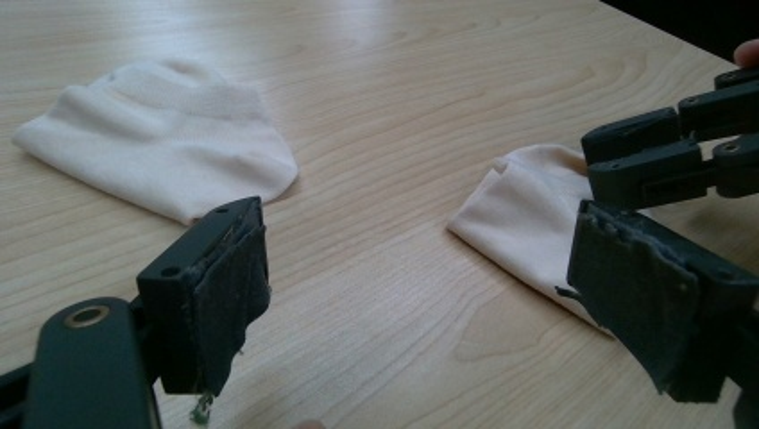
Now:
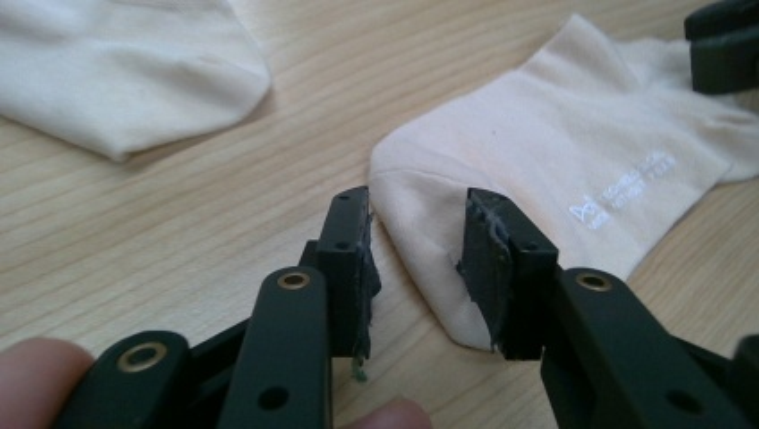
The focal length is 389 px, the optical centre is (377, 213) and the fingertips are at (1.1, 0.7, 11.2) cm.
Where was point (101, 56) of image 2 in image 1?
[178, 151]
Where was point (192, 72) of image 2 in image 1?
[243, 163]
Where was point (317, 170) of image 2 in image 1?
[332, 236]
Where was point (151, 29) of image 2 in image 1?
[212, 132]
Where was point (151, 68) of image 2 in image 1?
[213, 160]
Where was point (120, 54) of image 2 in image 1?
[193, 150]
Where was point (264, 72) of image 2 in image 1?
[293, 164]
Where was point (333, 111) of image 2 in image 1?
[345, 193]
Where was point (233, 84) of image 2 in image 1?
[272, 172]
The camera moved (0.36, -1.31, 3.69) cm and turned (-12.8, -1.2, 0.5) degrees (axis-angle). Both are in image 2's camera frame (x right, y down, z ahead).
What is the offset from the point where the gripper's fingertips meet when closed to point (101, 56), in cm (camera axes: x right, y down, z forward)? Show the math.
Match in image 1: (178, 151)
Lens distortion: small
Without the rotation = (178, 151) rotated by (12.8, 1.2, -0.5) degrees = (175, 60)
Shift in x = 175 − 101 = 74 px
Pixels from centre = 175 − 377 = -202 px
Depth = (focal length × move right − pixels from centre × move ahead) / shift = (389 × 0.36 − (-202) × 3.69) / 74 = (140.04 − (-745.38)) / 74 = 885.42 / 74 = 12.0 cm
Right of the camera = (x − centre x) × depth / focal length = (101 − 377) × 12.0 / 389 = -8.5 cm
Down from the camera = (y − centre y) × depth / focal length = (56 − 213) × 12.0 / 389 = -4.8 cm
From the fingertips = (right, down, depth) − fingertips = (-8.5, -4.8, 12.0) − (1.1, 0.7, 11.2) = (-9.6, -5.5, 0.8) cm
Between the fingers? no
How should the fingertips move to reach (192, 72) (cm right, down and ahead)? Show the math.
Match in image 1: (243, 163)
Lens distortion: small
Without the rotation = (243, 163) rotated by (12.8, 1.2, -0.5) degrees = (244, 72)
Shift in x = 244 − 192 = 52 px
Pixels from centre = 244 − 377 = -133 px
Depth = (focal length × move right − pixels from centre × move ahead) / shift = (389 × 0.36 − (-133) × 3.69) / 52 = (140.04 − (-490.77)) / 52 = 630.81 / 52 = 12.1 cm
Right of the camera = (x − centre x) × depth / focal length = (192 − 377) × 12.1 / 389 = -5.8 cm
Down from the camera = (y − centre y) × depth / focal length = (72 − 213) × 12.1 / 389 = -4.4 cm
From the fingertips = (right, down, depth) − fingertips = (-5.8, -4.4, 12.1) − (1.1, 0.7, 11.2) = (-6.9, -5.1, 0.9) cm
Between the fingers? no
